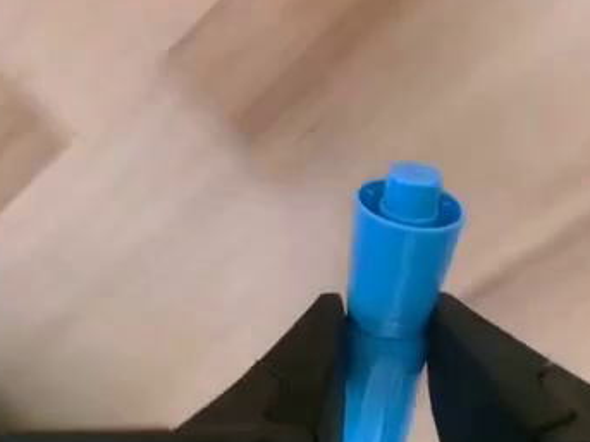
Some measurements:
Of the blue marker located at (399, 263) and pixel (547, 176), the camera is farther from pixel (547, 176).
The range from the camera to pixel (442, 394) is 88mm.
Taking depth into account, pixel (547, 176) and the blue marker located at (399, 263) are 62mm apart.
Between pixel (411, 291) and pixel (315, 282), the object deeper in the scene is pixel (315, 282).
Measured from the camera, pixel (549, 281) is 137mm away.
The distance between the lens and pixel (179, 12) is 122mm.
